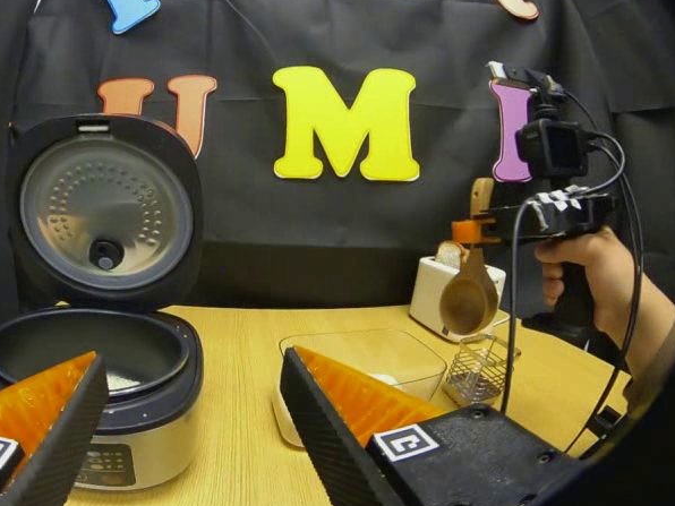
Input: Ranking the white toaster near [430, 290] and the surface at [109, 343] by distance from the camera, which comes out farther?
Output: The white toaster near [430, 290].
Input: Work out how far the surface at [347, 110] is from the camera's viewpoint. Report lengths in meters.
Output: 0.736m.
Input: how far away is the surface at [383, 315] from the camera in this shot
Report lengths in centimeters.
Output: 82.6cm.
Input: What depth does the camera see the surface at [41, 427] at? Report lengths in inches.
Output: 2.6in.
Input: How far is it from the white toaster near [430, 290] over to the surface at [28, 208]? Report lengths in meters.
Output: 0.720m.
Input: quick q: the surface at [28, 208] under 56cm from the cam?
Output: Yes.
